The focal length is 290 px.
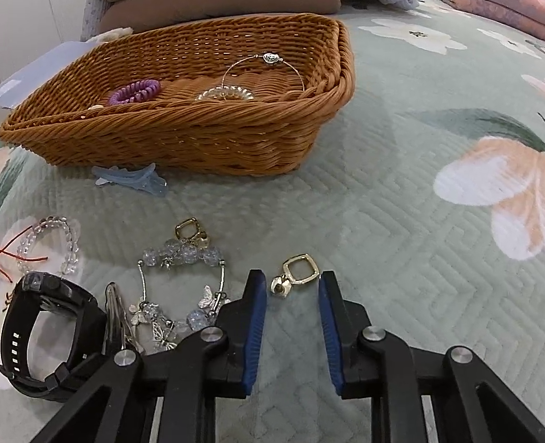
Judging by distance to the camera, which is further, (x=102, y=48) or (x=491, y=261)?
(x=102, y=48)

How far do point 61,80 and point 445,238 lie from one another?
0.360m

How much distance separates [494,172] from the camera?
0.527 feet

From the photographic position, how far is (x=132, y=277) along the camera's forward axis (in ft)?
0.463

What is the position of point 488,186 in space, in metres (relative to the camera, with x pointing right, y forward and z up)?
(0.144, 0.153, 0.021)

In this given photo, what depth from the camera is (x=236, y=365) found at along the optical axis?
71 millimetres

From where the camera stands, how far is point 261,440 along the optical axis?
8.9 centimetres

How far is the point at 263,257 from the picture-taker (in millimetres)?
142

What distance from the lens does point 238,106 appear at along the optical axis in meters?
0.112

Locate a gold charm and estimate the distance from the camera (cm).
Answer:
(294, 274), 13.4 cm

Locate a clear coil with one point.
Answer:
(226, 95)

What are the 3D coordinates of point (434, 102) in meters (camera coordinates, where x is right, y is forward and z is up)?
(0.150, 0.223, 0.110)

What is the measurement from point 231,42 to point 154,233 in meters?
0.200

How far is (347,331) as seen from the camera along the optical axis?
80 mm

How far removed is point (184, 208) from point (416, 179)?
0.469 feet

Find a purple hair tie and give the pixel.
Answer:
(135, 91)

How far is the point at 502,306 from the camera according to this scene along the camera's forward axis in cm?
10.6

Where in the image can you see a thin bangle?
(263, 73)

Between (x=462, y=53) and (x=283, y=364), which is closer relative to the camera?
(x=283, y=364)

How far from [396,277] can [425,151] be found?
10.4 centimetres

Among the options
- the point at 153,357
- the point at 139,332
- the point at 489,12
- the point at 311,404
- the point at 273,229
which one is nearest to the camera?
the point at 153,357
